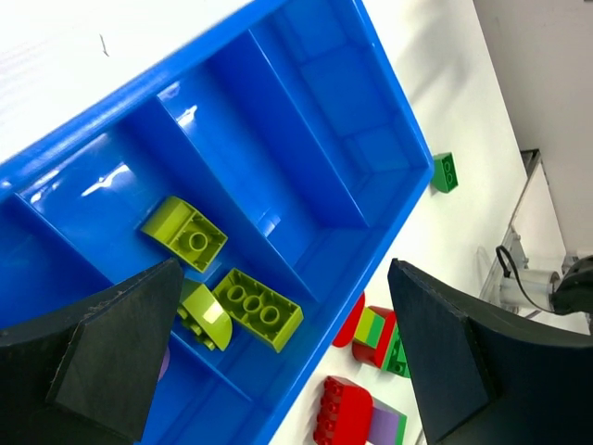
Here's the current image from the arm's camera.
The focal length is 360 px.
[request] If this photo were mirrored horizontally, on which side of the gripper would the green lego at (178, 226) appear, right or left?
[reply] right
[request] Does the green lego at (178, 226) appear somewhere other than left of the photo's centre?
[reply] no
